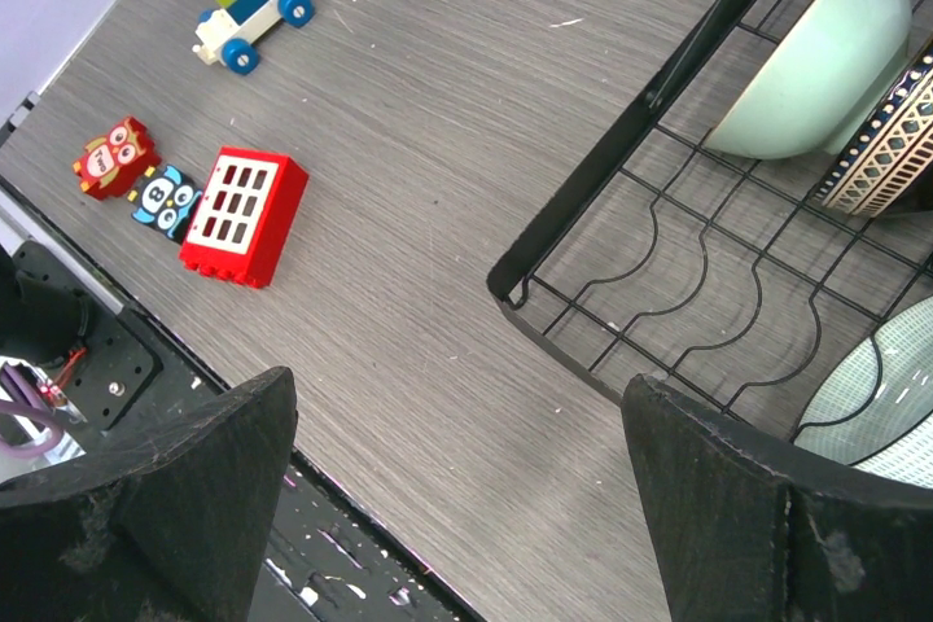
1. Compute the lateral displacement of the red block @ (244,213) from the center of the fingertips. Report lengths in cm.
16.2 cm left
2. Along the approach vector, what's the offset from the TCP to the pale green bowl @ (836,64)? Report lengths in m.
0.176 m
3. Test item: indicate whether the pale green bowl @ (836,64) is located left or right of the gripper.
Right
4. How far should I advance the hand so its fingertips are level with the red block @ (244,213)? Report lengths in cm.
24.4 cm
